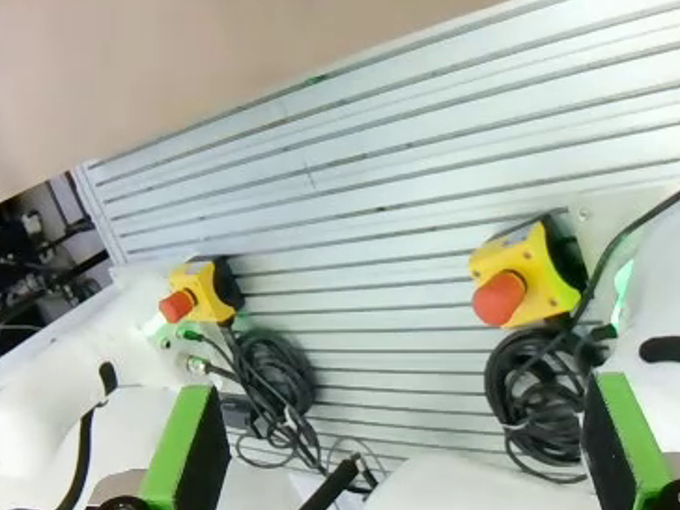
For this image, determine the depth of point (340, 346). Measure in mm.
Answer:
It's 873 mm away.
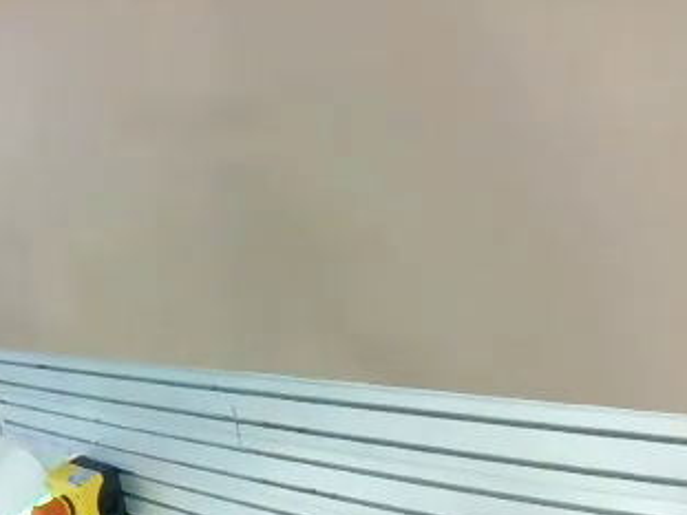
For this image, determine the depth of point (266, 85). Measure in mm.
Answer:
It's 434 mm away.
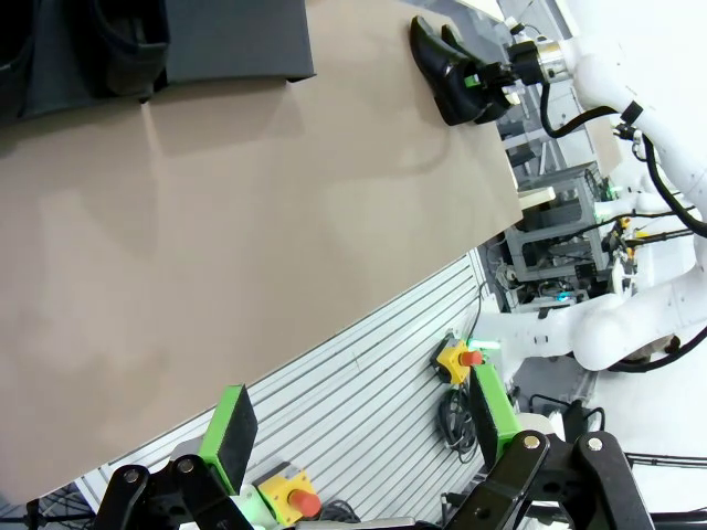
For this image, determine the depth of point (67, 353). Measure in mm.
Answer:
It's 319 mm away.
